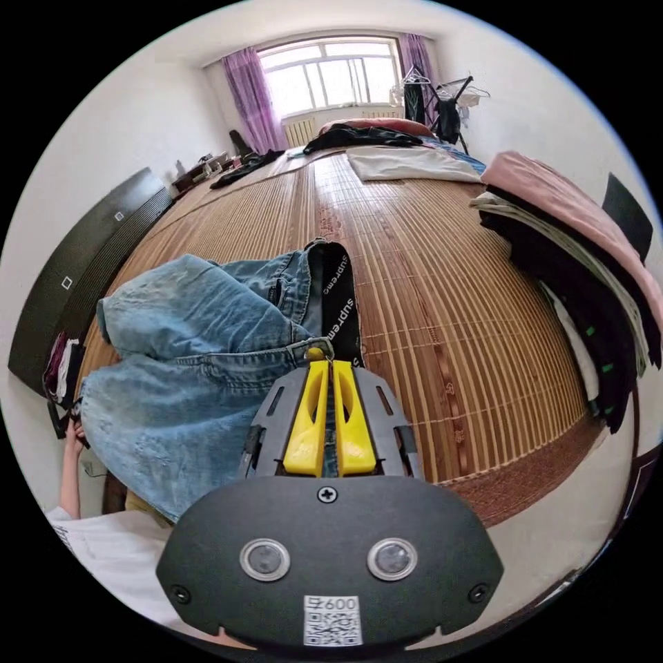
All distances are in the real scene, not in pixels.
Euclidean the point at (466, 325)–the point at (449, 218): 31.2 centimeters
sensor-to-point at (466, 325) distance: 23.4 centimeters
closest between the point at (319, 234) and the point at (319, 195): The point at (319, 234)
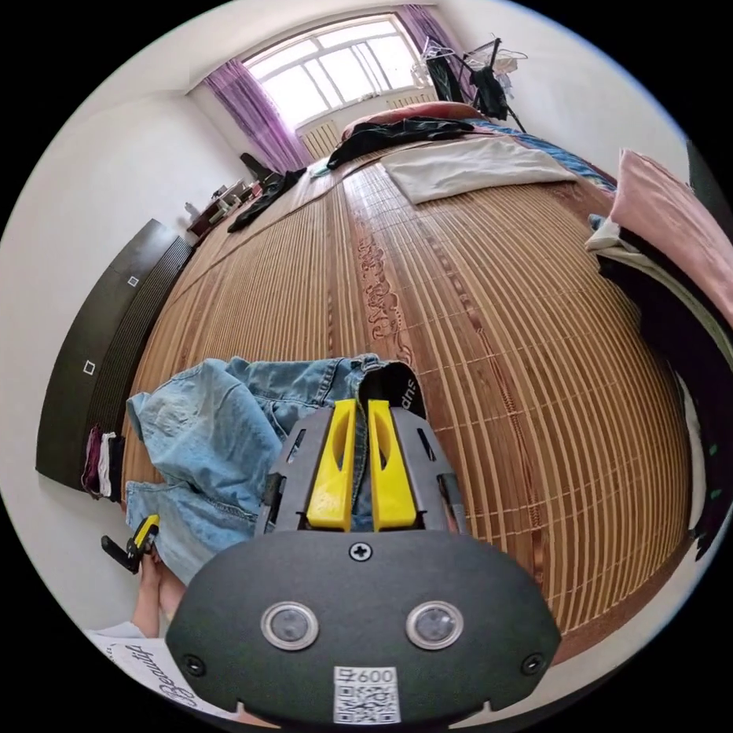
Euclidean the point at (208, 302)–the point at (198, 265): 88.4 centimeters
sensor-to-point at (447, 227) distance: 36.2 centimeters
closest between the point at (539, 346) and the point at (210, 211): The point at (539, 346)
